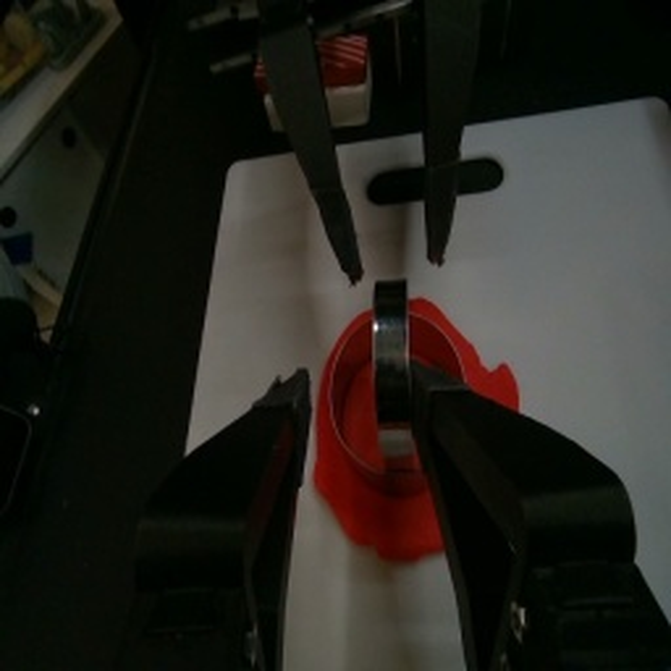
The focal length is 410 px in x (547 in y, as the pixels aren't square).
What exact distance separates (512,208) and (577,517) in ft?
0.661

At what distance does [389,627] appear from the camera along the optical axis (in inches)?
6.98

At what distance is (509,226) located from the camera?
0.239 m

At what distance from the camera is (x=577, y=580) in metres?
0.069

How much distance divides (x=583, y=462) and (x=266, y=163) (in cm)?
26.6

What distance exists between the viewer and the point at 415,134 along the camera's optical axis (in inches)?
11.03

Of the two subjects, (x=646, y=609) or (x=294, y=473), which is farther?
(x=294, y=473)

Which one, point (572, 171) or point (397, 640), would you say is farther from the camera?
point (572, 171)

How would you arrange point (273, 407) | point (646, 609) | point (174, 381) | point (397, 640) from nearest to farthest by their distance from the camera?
point (646, 609) → point (273, 407) → point (397, 640) → point (174, 381)

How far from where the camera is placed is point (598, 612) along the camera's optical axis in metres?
0.065

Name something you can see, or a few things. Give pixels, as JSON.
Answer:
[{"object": "cutter", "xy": [397, 394]}]

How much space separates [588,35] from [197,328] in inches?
12.13

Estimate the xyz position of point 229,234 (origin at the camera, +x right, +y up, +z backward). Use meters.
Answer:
(-0.072, 0.051, -0.279)

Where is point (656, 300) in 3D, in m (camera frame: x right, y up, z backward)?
(0.164, 0.013, -0.208)

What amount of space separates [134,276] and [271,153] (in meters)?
0.117

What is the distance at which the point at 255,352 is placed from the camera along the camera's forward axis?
0.791 ft

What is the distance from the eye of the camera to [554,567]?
70 millimetres

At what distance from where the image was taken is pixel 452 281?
0.765 ft
